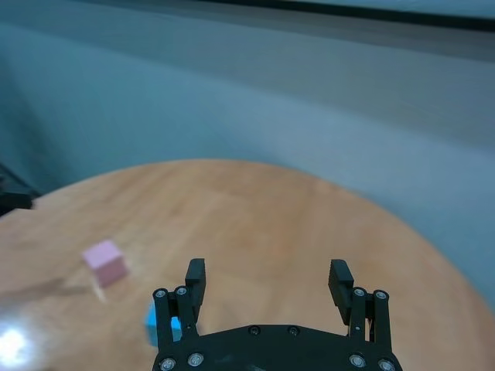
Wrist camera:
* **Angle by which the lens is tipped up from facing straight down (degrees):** 56
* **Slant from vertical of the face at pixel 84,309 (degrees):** 90
